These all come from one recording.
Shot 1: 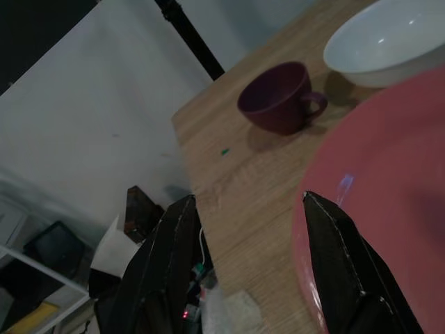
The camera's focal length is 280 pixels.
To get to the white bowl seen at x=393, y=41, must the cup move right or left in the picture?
right
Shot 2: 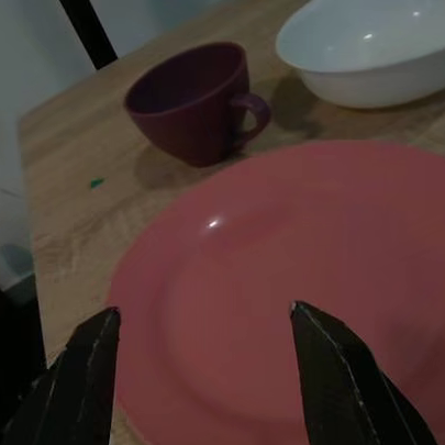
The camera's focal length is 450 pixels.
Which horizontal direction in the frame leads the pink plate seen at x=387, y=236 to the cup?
left
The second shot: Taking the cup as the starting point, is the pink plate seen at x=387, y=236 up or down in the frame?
down
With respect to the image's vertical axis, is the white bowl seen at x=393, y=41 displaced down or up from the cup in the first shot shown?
up
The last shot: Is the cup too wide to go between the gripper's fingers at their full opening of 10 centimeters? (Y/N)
N
